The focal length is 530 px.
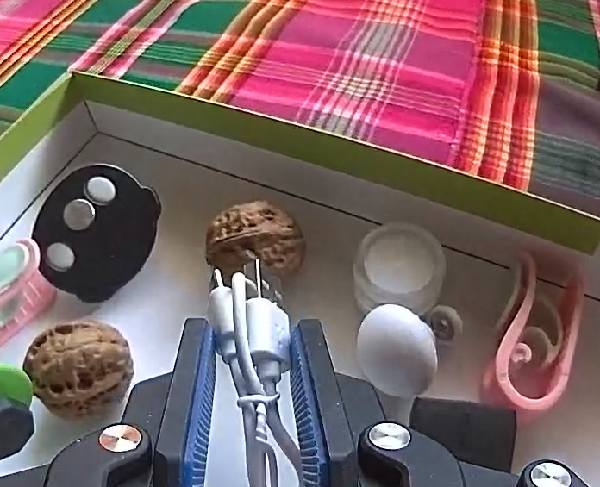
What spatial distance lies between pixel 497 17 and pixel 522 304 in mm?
187

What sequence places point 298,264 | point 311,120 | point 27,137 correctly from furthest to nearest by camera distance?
1. point 311,120
2. point 27,137
3. point 298,264

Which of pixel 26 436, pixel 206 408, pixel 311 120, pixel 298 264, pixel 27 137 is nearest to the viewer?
pixel 206 408

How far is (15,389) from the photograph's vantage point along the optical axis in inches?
4.56

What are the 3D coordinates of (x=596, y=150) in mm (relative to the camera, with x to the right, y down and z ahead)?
(124, -36, 193)

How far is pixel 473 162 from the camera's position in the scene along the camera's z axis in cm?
19.4

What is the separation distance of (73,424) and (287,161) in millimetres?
109

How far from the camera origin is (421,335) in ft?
0.425

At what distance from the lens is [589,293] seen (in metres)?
0.152

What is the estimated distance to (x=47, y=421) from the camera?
0.145m

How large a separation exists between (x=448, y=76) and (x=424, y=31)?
1.52 inches

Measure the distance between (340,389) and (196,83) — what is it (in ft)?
0.585

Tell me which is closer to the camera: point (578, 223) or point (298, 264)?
point (578, 223)

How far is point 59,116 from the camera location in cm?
19.4

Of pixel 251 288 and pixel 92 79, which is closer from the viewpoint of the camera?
pixel 251 288

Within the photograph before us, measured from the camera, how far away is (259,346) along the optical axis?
0.380 feet

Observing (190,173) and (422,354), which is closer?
(422,354)

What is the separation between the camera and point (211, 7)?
0.908 ft

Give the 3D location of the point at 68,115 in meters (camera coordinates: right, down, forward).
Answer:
(-0.094, -0.052, 0.198)

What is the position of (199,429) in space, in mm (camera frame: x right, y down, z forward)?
(-17, 32, 86)

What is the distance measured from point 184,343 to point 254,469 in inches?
1.33

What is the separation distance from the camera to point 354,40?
0.798 feet

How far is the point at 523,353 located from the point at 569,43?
18.9 cm
